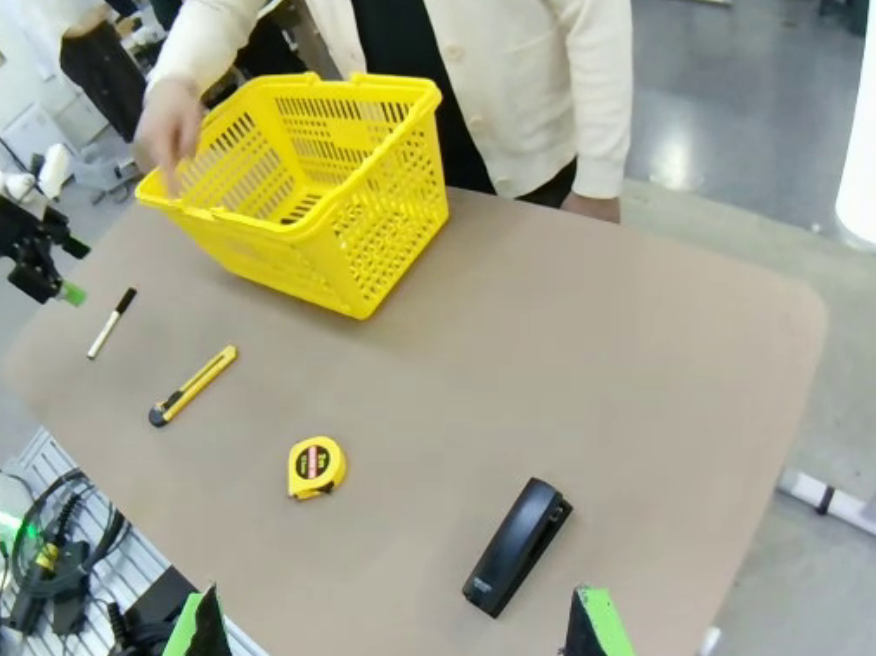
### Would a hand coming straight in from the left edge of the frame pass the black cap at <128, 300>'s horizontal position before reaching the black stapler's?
yes

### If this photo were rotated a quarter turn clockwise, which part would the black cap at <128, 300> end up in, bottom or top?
top

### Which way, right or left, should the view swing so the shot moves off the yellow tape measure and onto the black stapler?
right

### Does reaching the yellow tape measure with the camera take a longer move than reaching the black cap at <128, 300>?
no

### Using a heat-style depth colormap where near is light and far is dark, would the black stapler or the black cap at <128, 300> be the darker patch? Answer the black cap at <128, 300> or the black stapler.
the black cap

